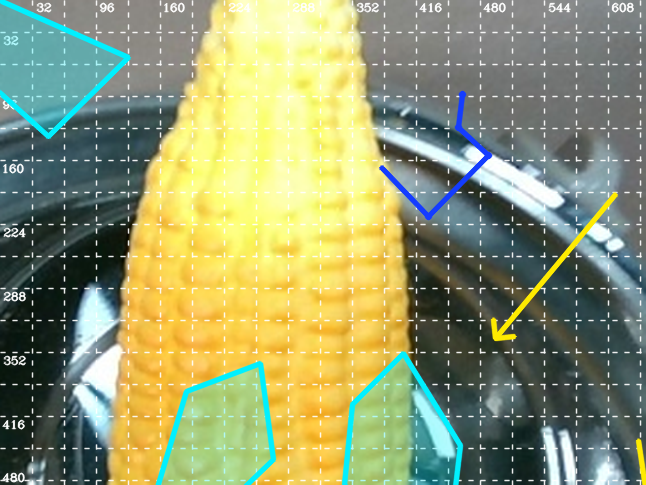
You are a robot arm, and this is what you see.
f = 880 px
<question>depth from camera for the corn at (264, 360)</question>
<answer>Around 113 millimetres</answer>
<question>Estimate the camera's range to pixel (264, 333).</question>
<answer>Around 113 millimetres</answer>
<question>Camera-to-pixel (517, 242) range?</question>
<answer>Around 162 millimetres</answer>
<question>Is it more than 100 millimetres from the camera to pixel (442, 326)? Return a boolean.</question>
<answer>True</answer>
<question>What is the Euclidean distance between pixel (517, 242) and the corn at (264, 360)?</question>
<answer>Around 67 millimetres</answer>
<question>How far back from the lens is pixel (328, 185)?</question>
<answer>Around 115 millimetres</answer>
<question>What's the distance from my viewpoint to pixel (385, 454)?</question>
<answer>Around 122 millimetres</answer>
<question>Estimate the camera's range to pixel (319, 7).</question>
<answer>Around 116 millimetres</answer>
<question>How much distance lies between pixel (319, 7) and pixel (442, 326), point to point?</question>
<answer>Around 116 millimetres</answer>
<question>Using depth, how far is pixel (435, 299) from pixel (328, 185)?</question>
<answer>Around 97 millimetres</answer>
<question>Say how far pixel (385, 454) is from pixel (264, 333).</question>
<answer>Around 25 millimetres</answer>
